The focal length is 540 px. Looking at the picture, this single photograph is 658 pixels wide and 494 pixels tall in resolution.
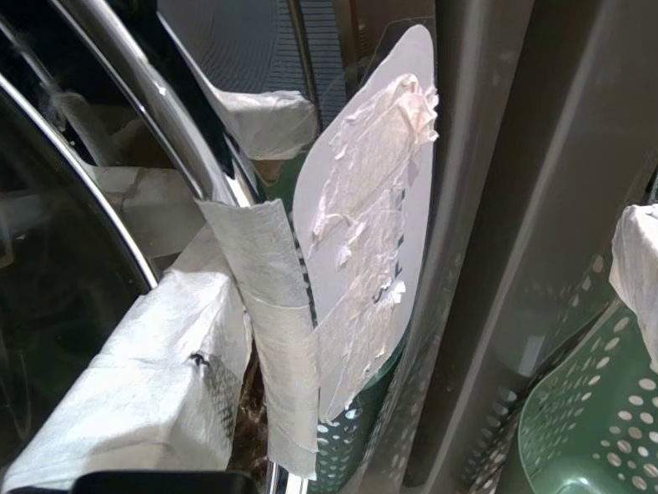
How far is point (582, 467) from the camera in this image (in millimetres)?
523

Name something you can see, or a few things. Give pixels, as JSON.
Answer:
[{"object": "peeling sticker", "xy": [369, 209]}]

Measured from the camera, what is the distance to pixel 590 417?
0.49 meters

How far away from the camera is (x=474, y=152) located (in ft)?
0.85

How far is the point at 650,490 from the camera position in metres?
0.47
